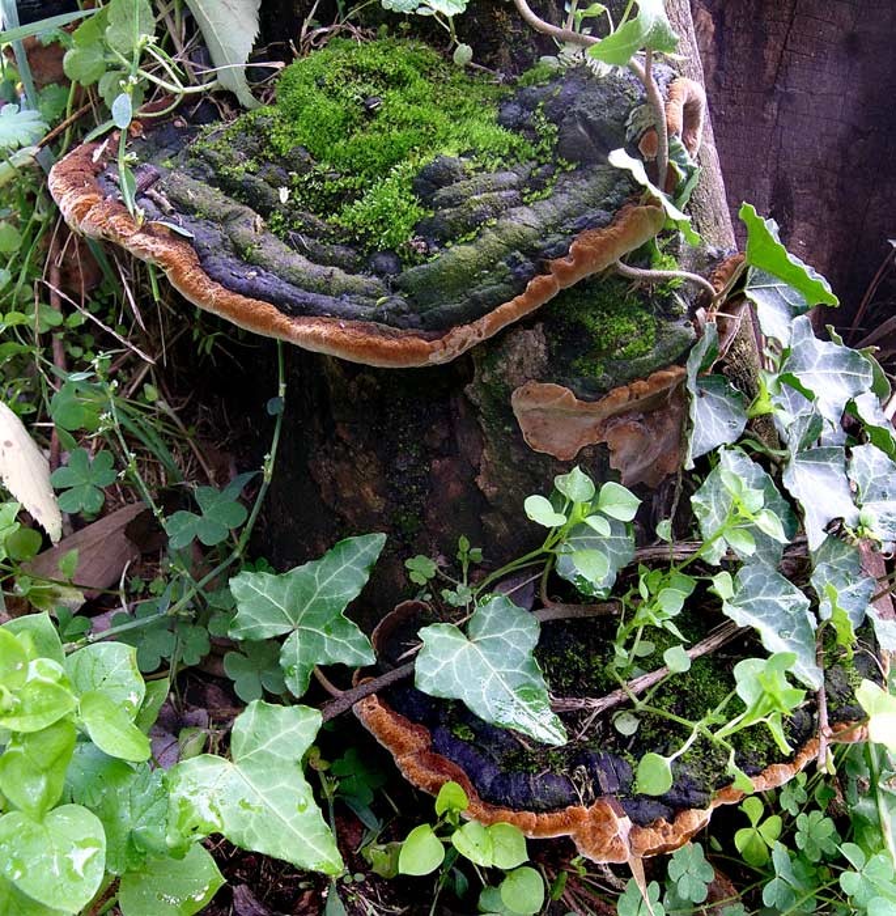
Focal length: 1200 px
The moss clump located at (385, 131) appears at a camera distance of 46.7 cm.
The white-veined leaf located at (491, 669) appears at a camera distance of 44.0 cm.
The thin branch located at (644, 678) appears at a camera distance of 47.0 cm.
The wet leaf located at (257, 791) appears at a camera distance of 40.1 cm.
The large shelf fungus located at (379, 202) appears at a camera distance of 44.9 cm.
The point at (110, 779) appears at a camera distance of 38.6 cm.
